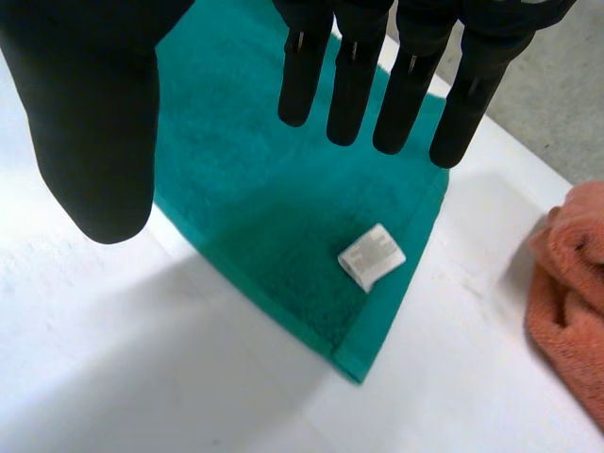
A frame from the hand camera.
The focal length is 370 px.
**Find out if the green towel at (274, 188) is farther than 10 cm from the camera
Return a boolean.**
true

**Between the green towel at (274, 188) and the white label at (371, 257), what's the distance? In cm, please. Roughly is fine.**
7

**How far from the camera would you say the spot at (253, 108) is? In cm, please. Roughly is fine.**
25

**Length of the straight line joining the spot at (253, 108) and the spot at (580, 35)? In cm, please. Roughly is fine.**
46

